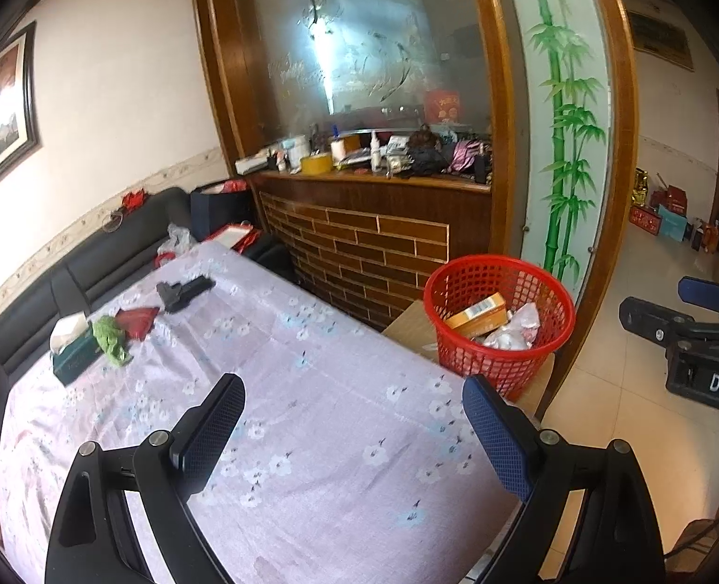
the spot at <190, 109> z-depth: 51.1 inches
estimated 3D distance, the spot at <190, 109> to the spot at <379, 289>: 63.8 inches
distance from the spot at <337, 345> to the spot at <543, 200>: 23.5 inches
